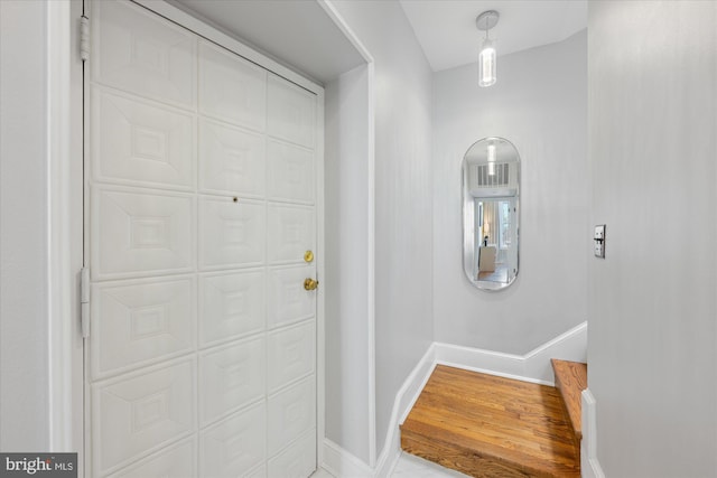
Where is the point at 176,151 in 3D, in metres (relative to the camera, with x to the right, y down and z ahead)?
(-0.60, -0.29, 0.97)

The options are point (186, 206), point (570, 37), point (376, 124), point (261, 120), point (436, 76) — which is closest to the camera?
point (186, 206)

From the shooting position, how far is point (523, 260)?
2.34 m

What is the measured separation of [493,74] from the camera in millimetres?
1829

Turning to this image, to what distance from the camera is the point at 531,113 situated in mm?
2299

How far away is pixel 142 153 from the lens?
0.89 m

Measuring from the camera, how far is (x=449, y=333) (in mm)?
2578

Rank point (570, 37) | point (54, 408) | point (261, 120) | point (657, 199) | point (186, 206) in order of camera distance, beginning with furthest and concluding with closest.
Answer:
point (570, 37)
point (261, 120)
point (186, 206)
point (657, 199)
point (54, 408)

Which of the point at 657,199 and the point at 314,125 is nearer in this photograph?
the point at 657,199

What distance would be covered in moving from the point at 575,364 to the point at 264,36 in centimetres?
274

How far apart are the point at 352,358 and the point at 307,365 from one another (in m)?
0.23

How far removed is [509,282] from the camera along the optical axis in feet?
7.80

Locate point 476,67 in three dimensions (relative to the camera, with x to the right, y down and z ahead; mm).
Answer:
(991, -1438, 2471)

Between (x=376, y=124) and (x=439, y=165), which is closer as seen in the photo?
(x=376, y=124)

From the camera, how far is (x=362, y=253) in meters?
1.44

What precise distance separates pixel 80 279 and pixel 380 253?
114 cm

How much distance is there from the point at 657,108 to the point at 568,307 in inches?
71.9

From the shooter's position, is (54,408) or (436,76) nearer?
(54,408)

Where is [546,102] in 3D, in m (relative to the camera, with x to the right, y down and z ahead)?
(1.43, -1.04, 2.25)

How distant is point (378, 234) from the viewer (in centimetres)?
150

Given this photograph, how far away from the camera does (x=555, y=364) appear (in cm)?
212

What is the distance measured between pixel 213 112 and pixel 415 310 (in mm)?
1726

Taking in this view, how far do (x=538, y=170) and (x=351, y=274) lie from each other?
1.79 metres
